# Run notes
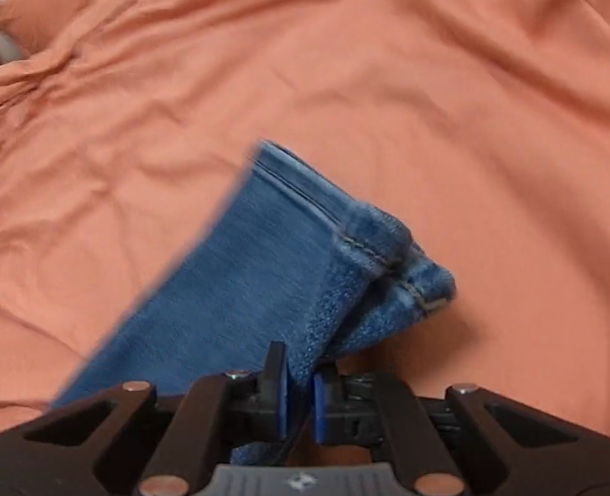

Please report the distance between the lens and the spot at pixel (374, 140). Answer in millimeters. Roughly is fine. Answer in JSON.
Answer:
{"result_mm": 258}
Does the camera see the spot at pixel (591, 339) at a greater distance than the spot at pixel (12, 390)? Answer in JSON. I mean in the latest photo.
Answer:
{"result": false}
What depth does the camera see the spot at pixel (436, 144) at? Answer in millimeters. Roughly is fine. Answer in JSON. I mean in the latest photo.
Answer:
{"result_mm": 231}
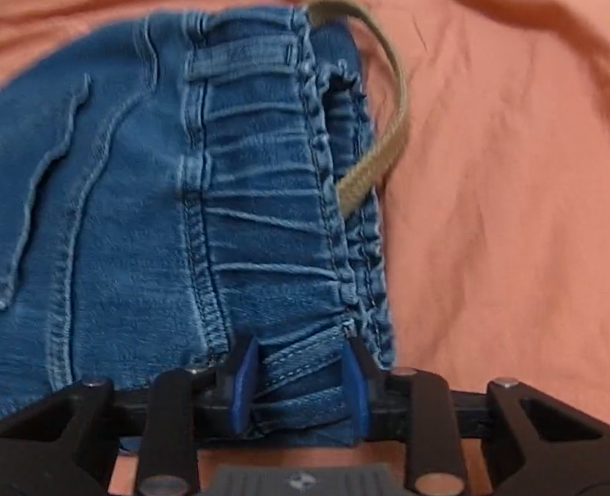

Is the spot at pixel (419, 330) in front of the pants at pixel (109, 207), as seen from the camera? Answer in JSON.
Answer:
{"result": true}
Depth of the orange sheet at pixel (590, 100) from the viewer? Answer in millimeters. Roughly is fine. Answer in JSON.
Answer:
{"result_mm": 171}
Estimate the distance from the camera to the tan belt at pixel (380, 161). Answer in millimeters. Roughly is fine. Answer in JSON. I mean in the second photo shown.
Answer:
{"result_mm": 185}
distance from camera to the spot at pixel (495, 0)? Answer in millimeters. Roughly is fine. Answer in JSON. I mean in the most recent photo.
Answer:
{"result_mm": 210}
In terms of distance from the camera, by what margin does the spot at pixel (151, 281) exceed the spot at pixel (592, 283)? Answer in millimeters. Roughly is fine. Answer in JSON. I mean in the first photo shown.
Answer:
{"result_mm": 160}
